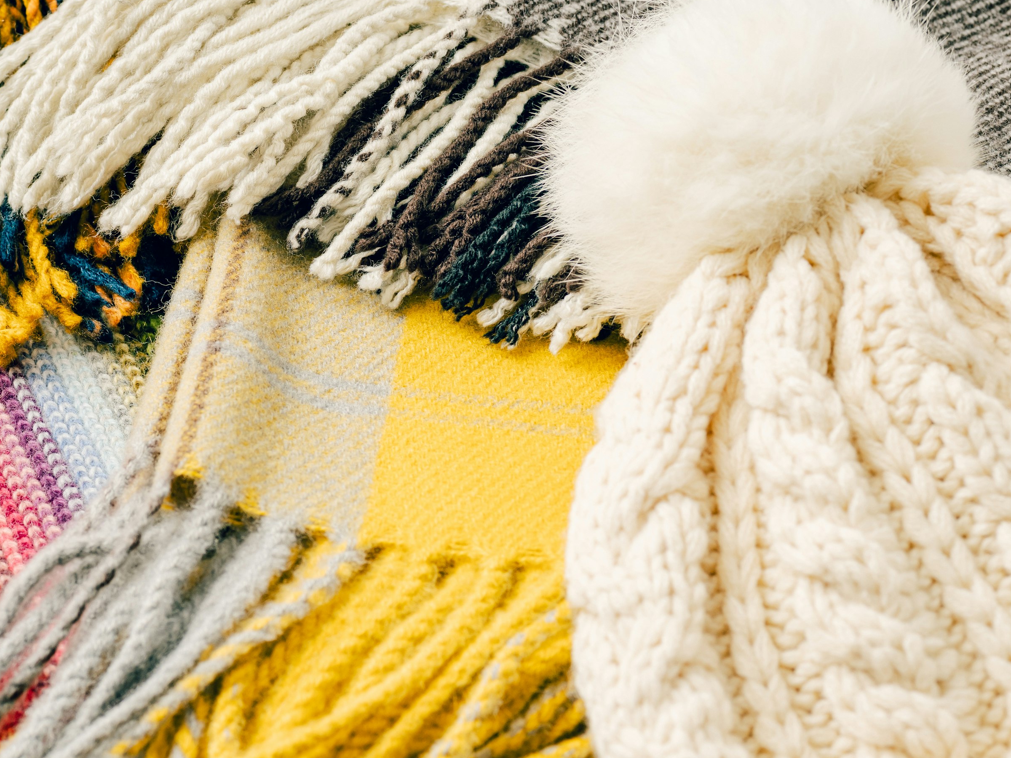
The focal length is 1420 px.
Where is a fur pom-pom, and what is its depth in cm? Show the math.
Pixel: (742, 122)
Opposite edges: (552, 219), (927, 34)
Span in pixels = sqrt((927 - 552)**2 + (219 - 34)**2) = 418 px
Real span ~ 10.5 cm
Depth = focal length * real span / span in pixels = 1420 * 10.5 / 418 = 35.7 cm
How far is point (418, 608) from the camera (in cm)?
34.8
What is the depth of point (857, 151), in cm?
34.5
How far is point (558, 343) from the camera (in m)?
0.396
